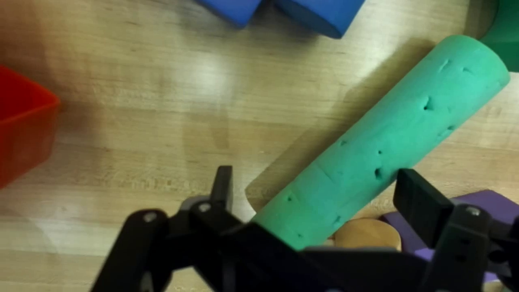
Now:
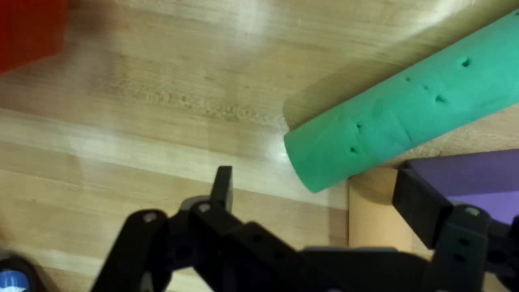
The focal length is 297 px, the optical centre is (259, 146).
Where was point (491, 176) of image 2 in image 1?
hidden
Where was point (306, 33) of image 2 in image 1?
[277, 115]
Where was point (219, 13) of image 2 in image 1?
[199, 104]
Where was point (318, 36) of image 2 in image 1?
[288, 116]
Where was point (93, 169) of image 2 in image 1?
[74, 264]
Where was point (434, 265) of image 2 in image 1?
on the gripper
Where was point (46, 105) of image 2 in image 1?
[26, 204]
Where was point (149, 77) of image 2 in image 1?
[135, 166]
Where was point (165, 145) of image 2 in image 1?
hidden
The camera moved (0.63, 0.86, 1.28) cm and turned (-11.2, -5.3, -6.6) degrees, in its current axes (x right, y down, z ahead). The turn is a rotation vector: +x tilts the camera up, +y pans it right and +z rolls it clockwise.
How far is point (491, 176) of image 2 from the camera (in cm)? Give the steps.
In image 1: hidden, so can't triangulate
Depth: about 15.5 cm
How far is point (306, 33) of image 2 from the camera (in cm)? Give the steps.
In image 1: (277, 115)
Lens distortion: small
Without the rotation = (277, 115) rotated by (11.2, 5.3, 6.6) degrees = (313, 58)
Shift in y = 58 - 33 = 25 px
Pixels from centre = 58 - 146 = -88 px
Depth = (focal length * move down - pixels from centre * move ahead) / shift = (297 * 0.86 - (-88) * 1.28) / 25 = (255.42 - (-112.64)) / 25 = 368.06 / 25 = 14.7 cm
